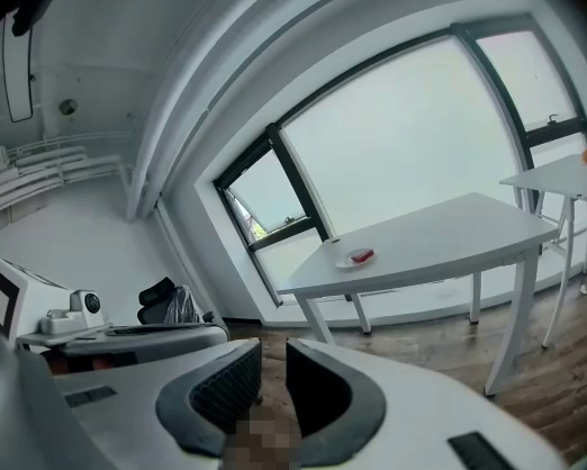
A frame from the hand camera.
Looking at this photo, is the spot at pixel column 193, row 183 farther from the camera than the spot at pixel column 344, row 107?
yes
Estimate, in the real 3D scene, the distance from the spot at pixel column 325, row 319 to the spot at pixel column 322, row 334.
around 0.80 m
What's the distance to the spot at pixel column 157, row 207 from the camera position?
around 1.68 m
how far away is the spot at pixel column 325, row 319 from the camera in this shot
around 1.37 m
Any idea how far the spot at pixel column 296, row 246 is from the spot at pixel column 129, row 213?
around 2.02 m
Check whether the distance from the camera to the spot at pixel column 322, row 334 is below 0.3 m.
no
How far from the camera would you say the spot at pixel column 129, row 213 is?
around 1.50 m
